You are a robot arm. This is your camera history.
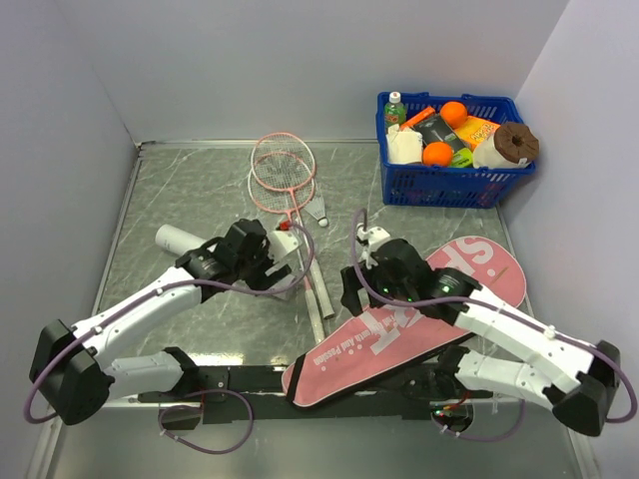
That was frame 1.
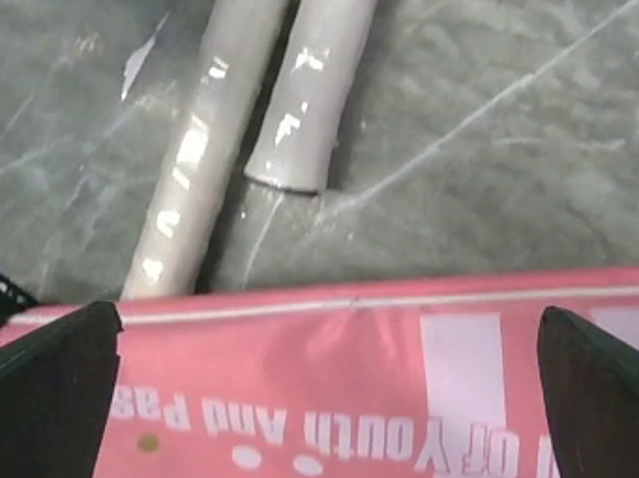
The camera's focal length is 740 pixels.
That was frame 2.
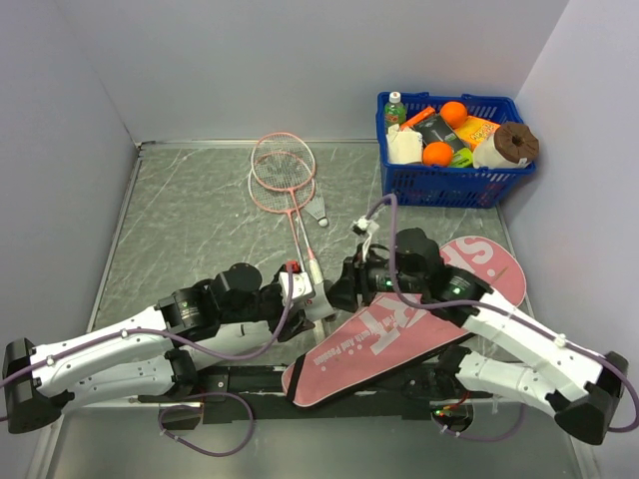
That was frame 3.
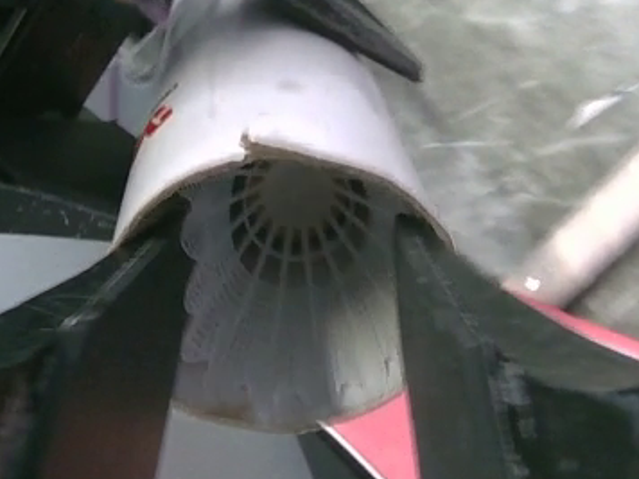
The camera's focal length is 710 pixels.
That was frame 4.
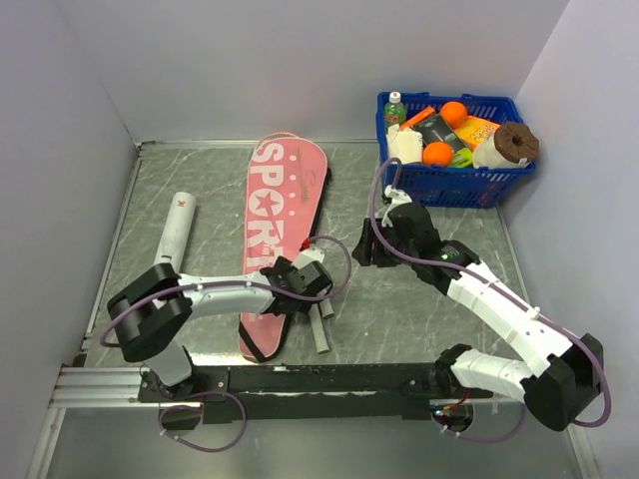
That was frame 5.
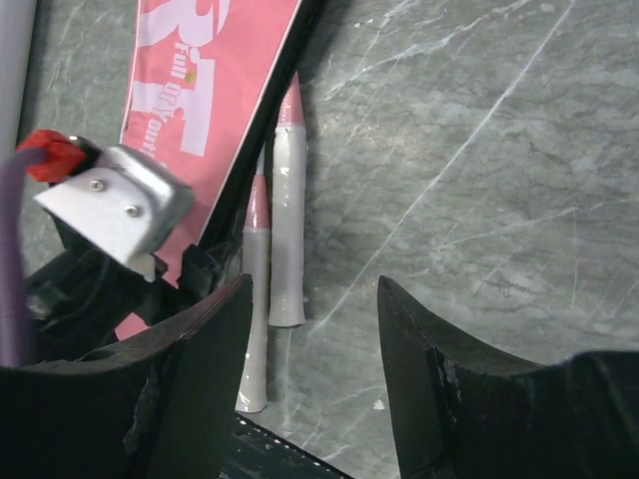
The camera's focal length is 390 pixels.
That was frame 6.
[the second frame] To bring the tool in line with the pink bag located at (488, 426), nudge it right.
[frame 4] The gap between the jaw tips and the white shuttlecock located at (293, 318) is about twenty-four millimetres.
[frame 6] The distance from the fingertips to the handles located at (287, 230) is one hundred seventy millimetres.
